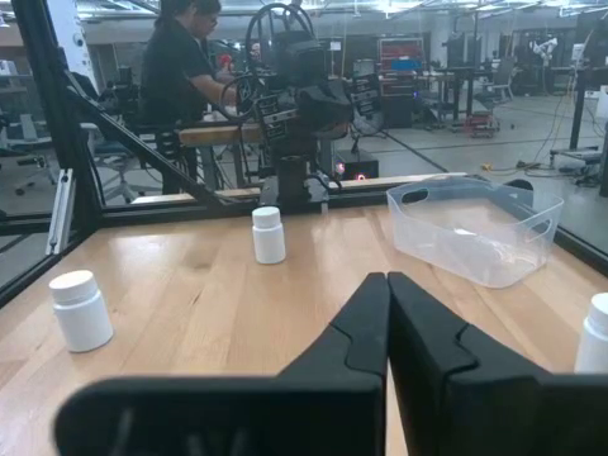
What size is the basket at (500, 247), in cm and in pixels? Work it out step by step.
Real size ≈ 20.6 cm
Opposite edges: (390, 214), (550, 246)
Size in pixels = √((550 − 390)² + (246 − 214)²) = 163 px
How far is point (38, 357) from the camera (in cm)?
39.0
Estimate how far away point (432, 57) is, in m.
4.39
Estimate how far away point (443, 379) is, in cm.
6.3
